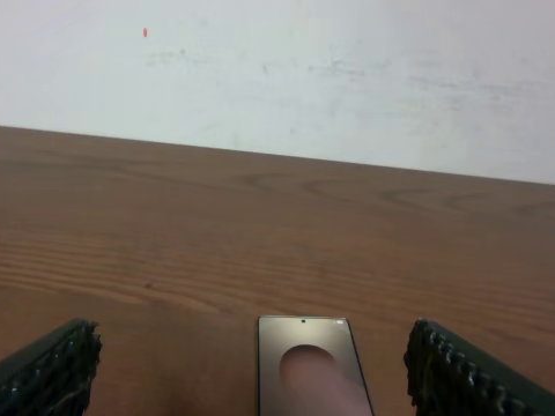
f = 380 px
| depth reading for pixel [36, 261] (cm) | 33.8 |
| estimated depth of pixel [176, 310] (cm) | 31.2 |
| pixel [467, 119] range from camera (cm) | 60.3 |
| pixel [228, 299] distance from viewpoint (cm) | 33.0 |
| nearer the camera, pixel [511, 359] or pixel [193, 200] | pixel [511, 359] |
| estimated depth of pixel [81, 351] (cm) | 8.7 |
